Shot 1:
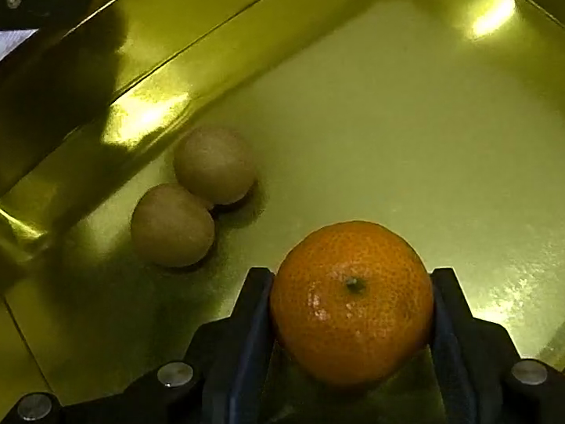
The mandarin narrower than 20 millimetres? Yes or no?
no
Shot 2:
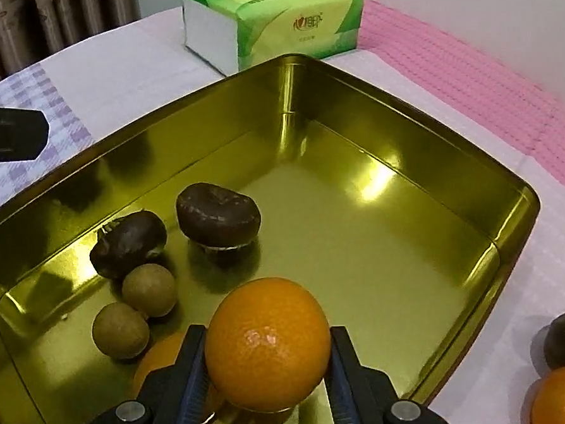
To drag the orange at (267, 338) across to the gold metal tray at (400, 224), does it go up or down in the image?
up
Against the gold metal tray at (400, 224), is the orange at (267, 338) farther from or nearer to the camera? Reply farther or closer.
closer
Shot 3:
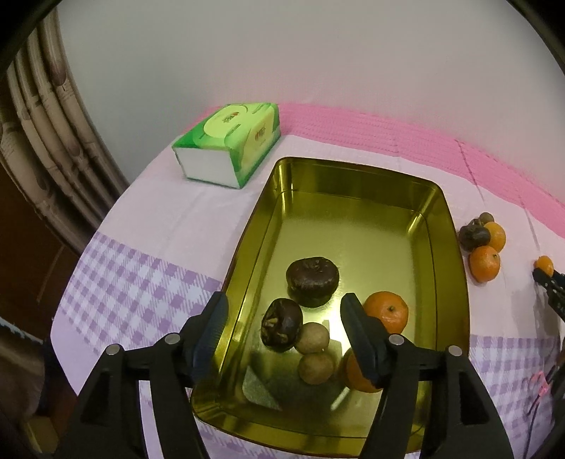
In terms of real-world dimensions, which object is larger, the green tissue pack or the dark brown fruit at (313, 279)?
the green tissue pack
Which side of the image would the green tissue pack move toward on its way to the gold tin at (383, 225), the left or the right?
right
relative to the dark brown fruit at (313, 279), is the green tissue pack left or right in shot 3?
left
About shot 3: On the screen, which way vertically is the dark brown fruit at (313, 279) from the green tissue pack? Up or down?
down
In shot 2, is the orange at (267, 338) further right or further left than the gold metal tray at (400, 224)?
left
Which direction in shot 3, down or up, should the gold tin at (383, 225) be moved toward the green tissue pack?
up
